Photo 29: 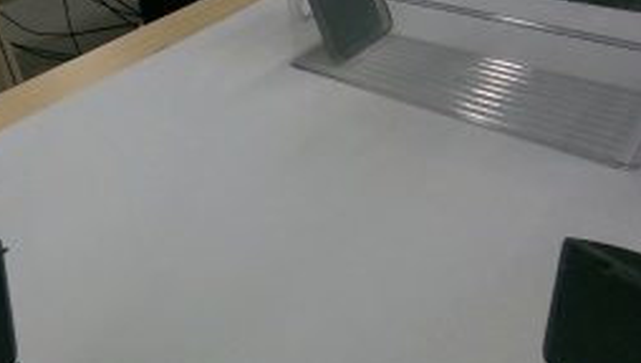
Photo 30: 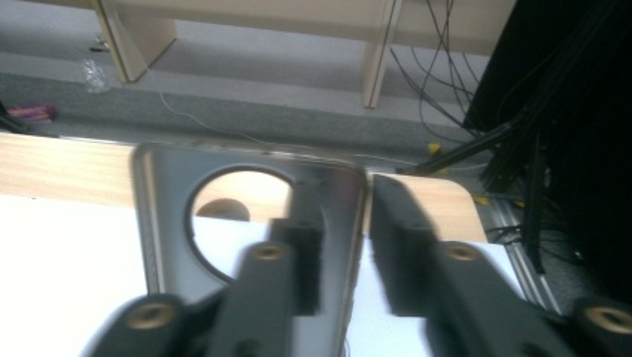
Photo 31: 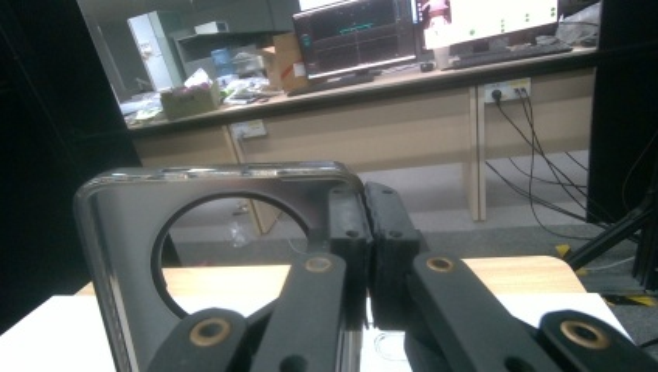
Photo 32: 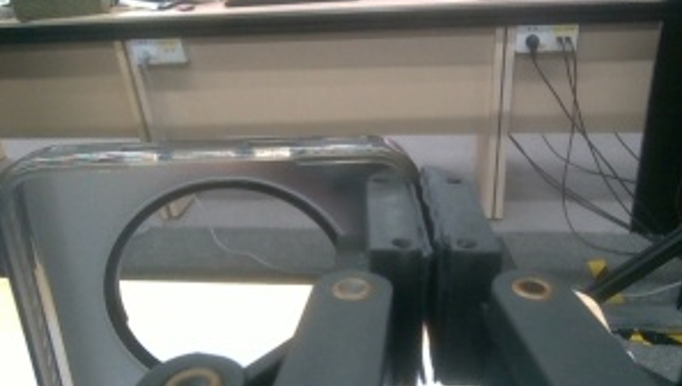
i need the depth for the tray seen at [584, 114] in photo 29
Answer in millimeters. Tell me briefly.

Approximately 377 mm.

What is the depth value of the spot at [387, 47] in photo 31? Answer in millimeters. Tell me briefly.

Around 1724 mm.

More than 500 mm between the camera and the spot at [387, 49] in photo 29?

No.

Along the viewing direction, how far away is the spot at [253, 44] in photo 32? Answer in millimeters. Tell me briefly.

Estimated at 1555 mm.

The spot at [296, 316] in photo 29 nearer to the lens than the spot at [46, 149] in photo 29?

Yes.

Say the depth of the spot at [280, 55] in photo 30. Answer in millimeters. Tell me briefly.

Somewhere near 1928 mm.

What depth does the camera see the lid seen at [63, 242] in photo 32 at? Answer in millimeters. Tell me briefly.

136 mm.

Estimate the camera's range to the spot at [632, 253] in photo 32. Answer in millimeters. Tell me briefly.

Roughly 1472 mm from the viewpoint.

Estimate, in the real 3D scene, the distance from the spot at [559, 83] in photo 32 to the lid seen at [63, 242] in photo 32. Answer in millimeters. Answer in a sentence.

It's about 1513 mm.

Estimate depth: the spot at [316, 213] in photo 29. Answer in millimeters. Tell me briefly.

Approximately 320 mm.

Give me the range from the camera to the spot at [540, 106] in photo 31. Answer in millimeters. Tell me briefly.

About 1347 mm from the camera.

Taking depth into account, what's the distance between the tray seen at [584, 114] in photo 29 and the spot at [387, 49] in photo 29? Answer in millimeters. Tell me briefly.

Looks like 134 mm.

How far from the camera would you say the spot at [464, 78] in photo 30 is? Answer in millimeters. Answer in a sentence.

It's 1711 mm away.

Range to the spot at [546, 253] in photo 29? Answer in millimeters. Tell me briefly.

Roughly 302 mm from the viewpoint.

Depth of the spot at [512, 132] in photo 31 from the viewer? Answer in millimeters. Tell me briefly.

About 1433 mm from the camera.

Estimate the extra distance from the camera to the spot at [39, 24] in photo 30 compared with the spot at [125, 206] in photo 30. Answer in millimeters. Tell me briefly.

By about 1627 mm.

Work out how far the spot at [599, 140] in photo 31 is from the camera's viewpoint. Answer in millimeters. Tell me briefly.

Maybe 1140 mm.

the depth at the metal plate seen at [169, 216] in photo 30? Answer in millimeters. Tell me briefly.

Estimated at 104 mm.

